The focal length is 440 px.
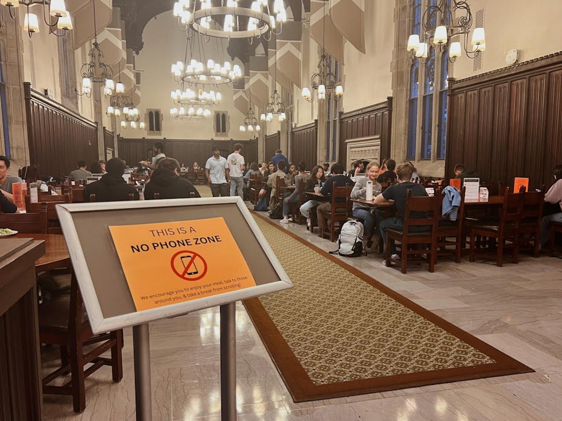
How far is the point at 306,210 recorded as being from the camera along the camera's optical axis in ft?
24.7

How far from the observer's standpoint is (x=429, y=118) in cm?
959

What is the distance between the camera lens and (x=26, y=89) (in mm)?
8880

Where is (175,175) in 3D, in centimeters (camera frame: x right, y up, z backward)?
(-107, 36, -446)

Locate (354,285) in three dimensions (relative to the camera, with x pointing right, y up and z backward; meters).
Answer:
(0.72, -0.74, -4.30)

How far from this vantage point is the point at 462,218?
513 centimetres

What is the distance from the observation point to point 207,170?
9930 mm

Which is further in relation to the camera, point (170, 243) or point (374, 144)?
point (374, 144)

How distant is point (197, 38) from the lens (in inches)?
1003

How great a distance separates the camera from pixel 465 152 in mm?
8339

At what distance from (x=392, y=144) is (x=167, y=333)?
8.48 m

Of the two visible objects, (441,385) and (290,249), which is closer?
(441,385)

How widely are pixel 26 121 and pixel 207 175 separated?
382cm

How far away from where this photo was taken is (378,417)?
2.14 metres

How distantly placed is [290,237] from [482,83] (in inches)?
173

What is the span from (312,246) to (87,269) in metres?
5.28

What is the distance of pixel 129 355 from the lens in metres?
2.85

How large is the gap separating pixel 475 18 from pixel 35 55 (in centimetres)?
926

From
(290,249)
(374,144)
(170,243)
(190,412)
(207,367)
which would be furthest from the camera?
(374,144)

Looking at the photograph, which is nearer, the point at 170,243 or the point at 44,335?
the point at 170,243

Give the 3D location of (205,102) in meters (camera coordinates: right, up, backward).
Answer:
(-3.01, 4.34, -17.55)

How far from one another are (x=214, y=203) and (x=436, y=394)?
1726 millimetres

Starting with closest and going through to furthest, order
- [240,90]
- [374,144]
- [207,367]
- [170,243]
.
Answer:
[170,243] < [207,367] < [374,144] < [240,90]
